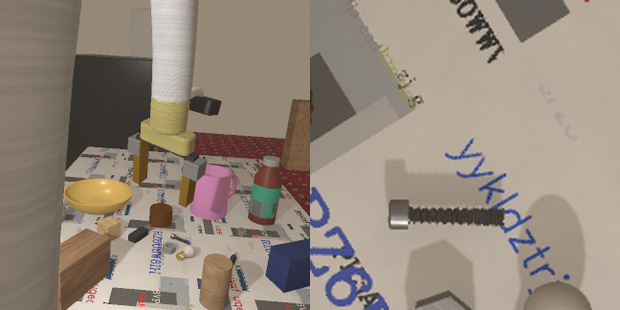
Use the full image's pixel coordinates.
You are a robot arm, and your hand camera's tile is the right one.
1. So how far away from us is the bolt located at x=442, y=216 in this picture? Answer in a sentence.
Looking through the camera, the bolt located at x=442, y=216 is about 8.4 inches away.
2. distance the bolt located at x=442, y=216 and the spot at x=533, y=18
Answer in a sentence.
The 3D distance between the bolt located at x=442, y=216 and the spot at x=533, y=18 comes to 2.6 inches.
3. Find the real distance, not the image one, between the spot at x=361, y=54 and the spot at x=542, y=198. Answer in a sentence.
The direct distance between the spot at x=361, y=54 and the spot at x=542, y=198 works out to 2.8 inches.
